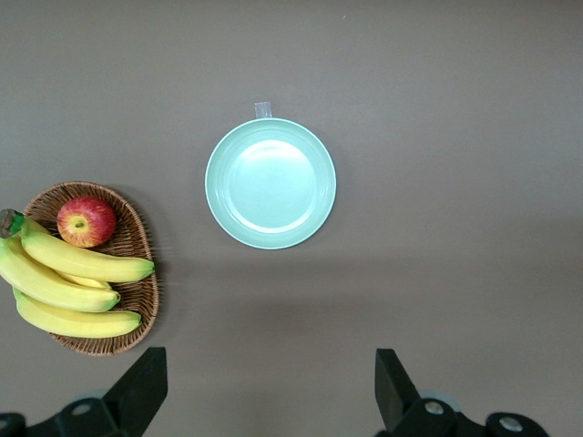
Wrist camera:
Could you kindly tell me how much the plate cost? I'm sorry, but the photo can't show what the plate cost.
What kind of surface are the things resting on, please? A plain grey surface
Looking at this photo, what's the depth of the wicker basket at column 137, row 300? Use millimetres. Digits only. 569
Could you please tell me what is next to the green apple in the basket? The apple is actually red and yellow rather than green, and it is next to some bananas.
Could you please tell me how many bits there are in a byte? Eight bits
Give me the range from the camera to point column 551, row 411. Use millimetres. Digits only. 585
